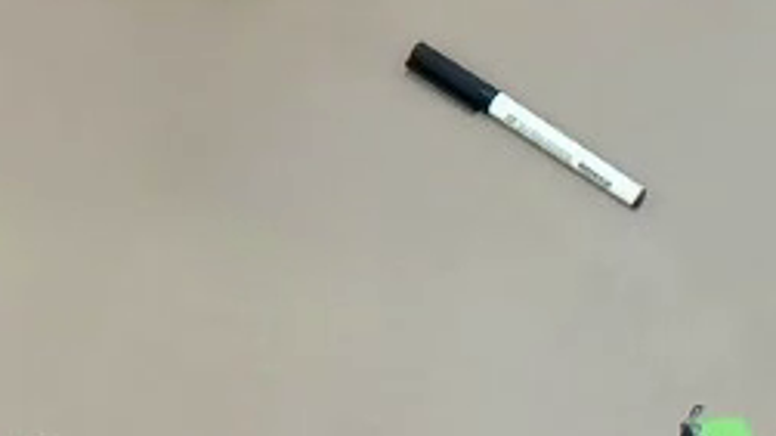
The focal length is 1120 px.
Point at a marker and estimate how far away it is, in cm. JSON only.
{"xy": [431, 63], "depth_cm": 55.8}
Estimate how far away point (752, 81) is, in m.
0.538
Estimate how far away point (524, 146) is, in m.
0.544
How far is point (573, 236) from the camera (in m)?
0.523
